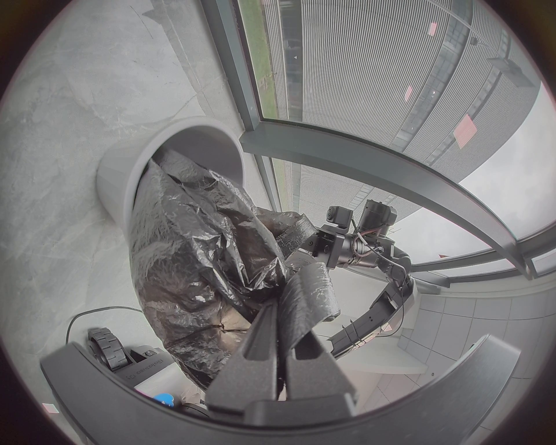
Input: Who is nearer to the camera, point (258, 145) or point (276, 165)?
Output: point (258, 145)
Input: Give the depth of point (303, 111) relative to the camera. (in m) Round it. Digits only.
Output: 0.51
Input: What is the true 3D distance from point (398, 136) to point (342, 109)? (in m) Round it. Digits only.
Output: 0.24
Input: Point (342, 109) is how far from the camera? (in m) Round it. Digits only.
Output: 0.44
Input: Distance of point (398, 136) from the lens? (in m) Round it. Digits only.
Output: 0.42
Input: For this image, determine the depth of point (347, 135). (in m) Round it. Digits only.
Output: 0.52
